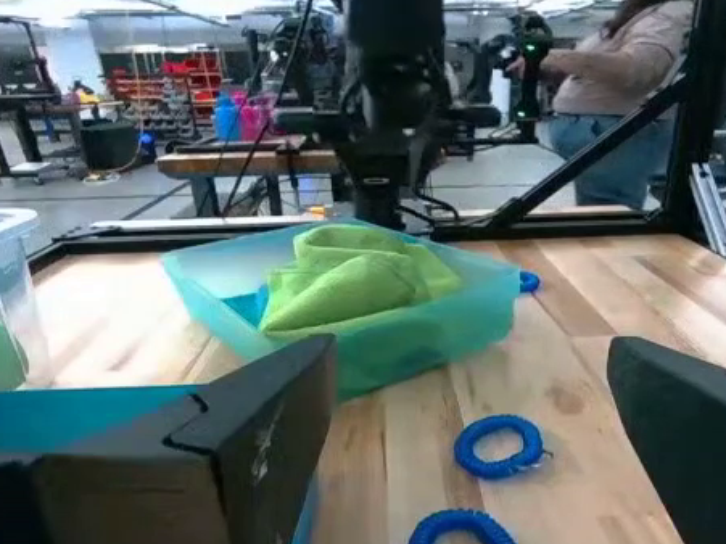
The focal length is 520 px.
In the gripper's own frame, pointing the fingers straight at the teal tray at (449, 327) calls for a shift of 1 cm right and 11 cm down.
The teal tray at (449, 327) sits 29 cm from the gripper's fingertips.
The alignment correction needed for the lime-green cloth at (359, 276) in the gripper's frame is 5 cm left and 7 cm down.
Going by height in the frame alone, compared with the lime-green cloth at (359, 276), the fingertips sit lower.
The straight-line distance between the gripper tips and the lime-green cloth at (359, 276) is 28 cm.
